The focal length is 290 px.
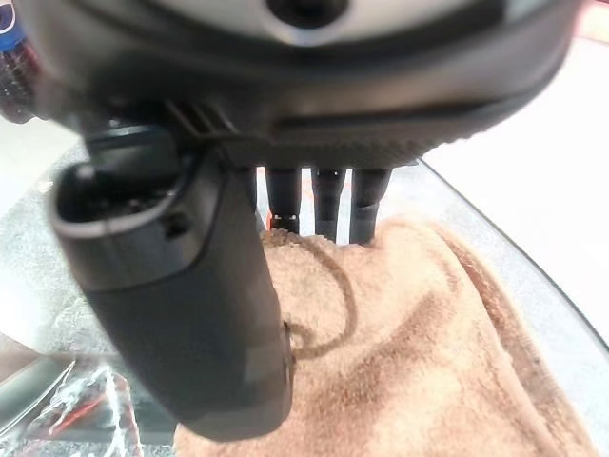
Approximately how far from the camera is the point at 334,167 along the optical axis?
0.084 meters

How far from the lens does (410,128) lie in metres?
0.053

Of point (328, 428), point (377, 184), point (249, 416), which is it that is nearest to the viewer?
point (249, 416)

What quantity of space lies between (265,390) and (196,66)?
64 mm

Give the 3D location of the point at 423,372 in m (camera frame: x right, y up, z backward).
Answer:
(0.043, -0.048, -0.103)

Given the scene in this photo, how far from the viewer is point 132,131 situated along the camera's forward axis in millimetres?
44

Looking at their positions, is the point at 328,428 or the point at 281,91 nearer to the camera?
the point at 281,91

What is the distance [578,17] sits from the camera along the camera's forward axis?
52mm

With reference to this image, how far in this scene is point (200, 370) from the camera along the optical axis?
2.15 inches

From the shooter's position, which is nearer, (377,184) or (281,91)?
(281,91)

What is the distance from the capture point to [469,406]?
10.6 centimetres

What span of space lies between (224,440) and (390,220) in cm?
10.8

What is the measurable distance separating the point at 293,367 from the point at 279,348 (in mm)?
29

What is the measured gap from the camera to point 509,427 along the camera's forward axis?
0.362 ft

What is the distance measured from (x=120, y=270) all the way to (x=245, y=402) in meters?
0.038

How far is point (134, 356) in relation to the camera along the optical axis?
5.1 cm

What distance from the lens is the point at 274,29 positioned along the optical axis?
0.040 meters

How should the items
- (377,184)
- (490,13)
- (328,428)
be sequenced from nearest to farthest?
(490,13) → (328,428) → (377,184)

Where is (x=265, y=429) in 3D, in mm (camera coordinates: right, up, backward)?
(-9, -46, -69)

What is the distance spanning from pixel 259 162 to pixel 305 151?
1.2 cm

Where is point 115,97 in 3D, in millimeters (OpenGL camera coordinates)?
(-30, 22, -45)

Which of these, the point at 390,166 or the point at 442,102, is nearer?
the point at 442,102

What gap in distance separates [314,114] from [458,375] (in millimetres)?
109
